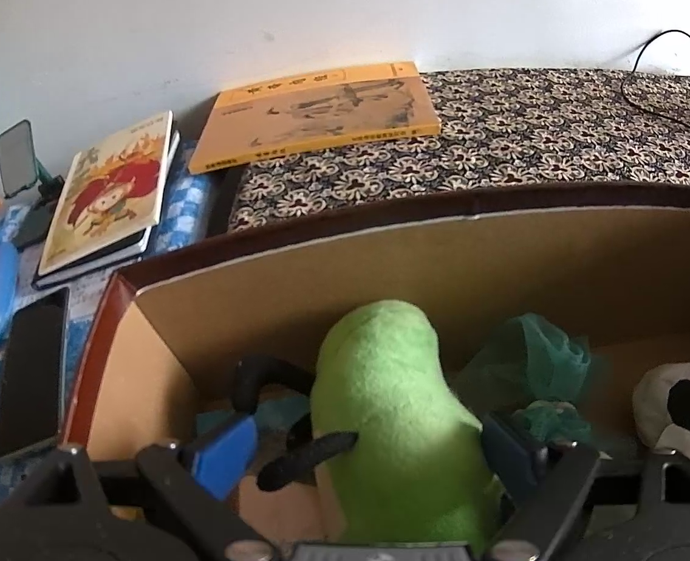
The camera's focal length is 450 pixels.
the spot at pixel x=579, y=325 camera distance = 216mm
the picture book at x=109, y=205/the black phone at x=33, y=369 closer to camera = the black phone
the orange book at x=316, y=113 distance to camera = 456mm
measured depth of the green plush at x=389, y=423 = 135mm
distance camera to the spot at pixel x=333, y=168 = 398mm
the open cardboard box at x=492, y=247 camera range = 186mm
